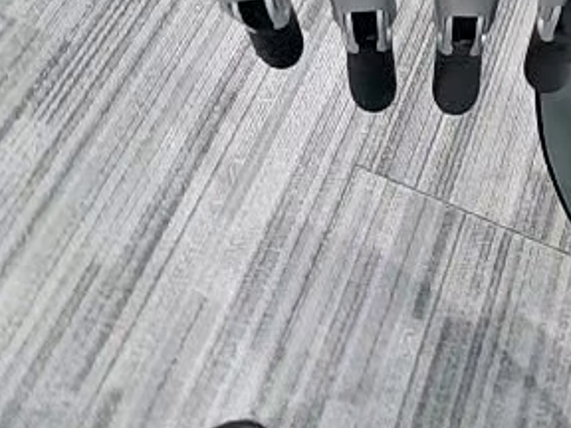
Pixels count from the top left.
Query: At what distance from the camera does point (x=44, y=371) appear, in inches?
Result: Maybe 20.8 inches.
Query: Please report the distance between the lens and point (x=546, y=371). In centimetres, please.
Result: It's 53.0 centimetres away.
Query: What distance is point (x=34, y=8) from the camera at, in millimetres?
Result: About 605 millimetres.
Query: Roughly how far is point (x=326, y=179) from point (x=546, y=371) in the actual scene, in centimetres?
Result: ~26.6 centimetres
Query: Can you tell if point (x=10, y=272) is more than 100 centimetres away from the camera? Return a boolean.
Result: False
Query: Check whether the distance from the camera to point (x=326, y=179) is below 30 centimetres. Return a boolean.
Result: False
